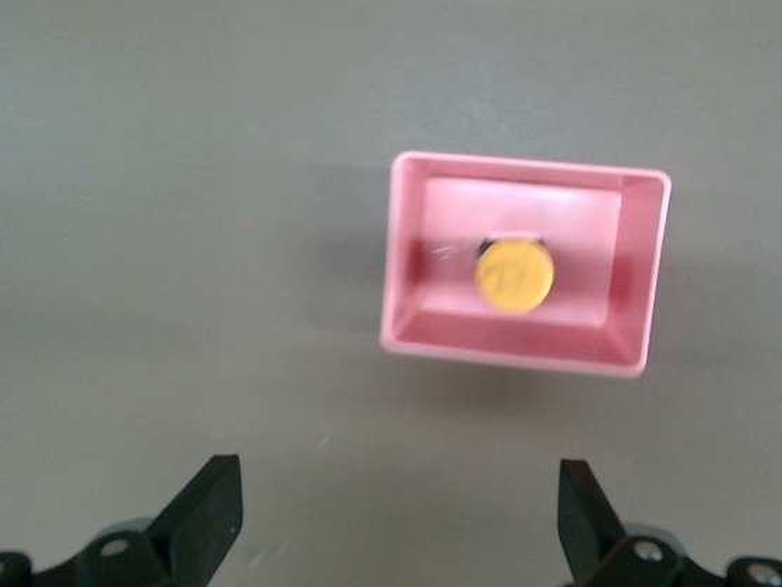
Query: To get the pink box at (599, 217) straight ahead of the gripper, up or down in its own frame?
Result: Move up.
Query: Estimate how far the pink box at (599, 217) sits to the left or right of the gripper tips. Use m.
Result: That's 0.114 m to the right.
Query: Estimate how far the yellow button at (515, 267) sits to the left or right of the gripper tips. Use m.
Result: That's 0.050 m to the right.
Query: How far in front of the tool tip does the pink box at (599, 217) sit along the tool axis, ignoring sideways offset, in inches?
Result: 7.5 in ahead.
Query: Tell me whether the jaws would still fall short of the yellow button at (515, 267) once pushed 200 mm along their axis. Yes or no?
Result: no
